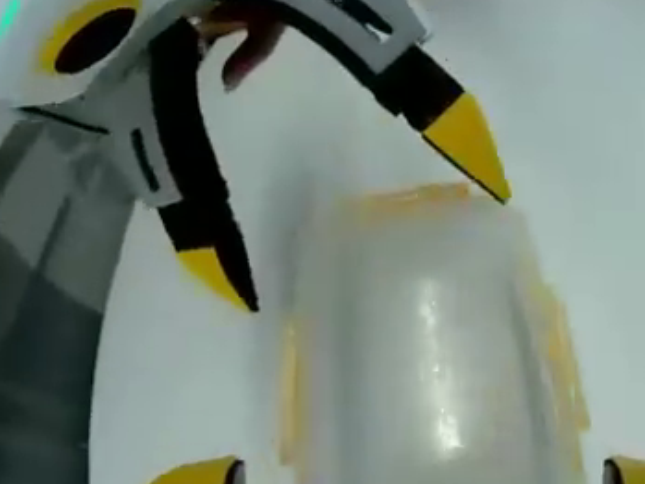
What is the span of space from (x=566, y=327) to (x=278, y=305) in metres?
0.183

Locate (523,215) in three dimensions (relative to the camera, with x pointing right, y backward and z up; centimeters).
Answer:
(13.3, -23.7, 2.0)

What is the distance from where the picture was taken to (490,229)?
0.785ft

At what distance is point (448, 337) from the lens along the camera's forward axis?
0.690ft

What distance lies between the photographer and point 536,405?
0.562ft

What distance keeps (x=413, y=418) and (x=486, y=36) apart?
408 mm

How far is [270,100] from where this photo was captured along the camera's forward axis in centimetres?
40.9

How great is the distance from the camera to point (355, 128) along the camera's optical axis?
0.337m

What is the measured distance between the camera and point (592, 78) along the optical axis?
11.70 inches

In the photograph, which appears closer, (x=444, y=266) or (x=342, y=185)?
(x=444, y=266)

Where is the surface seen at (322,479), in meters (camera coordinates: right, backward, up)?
(-0.007, -0.189, -0.130)

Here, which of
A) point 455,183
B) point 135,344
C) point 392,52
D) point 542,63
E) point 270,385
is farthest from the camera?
point 542,63

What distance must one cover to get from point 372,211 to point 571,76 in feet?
0.823

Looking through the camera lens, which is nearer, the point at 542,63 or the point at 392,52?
the point at 392,52

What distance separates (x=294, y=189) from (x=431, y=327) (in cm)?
16.0

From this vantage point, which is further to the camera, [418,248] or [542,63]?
[542,63]

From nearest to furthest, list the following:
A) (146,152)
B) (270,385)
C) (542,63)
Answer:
(146,152)
(270,385)
(542,63)

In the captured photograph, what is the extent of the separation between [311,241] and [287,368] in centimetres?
9.3

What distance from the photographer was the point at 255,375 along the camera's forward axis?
9.35 inches

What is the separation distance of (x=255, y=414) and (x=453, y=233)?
0.172 meters

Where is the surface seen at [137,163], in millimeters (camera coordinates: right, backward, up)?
(-79, -149, 33)

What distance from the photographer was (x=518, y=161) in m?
0.264

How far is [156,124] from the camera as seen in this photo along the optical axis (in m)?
0.135
